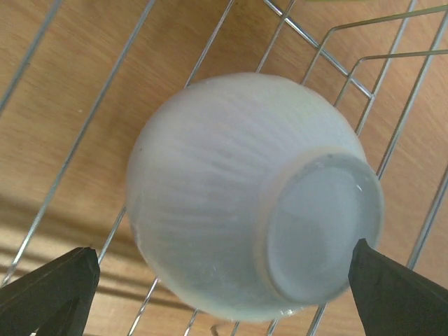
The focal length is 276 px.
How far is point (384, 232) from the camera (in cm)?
25.9
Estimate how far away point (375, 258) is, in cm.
8.0
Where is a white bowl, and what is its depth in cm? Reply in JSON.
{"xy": [245, 197], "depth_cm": 8.5}
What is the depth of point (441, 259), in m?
0.310
